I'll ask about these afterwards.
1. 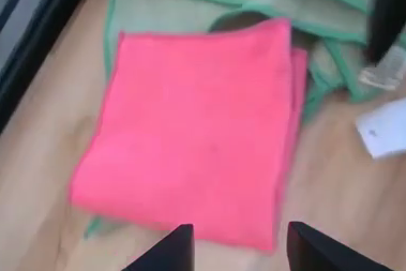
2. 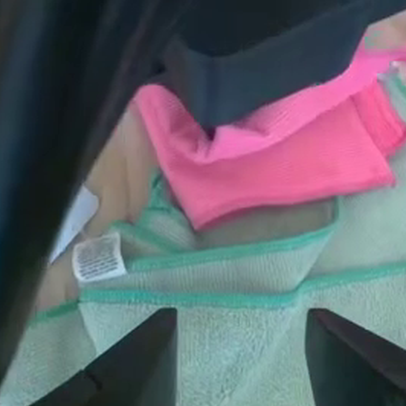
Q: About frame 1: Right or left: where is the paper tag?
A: right
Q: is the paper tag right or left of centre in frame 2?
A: left
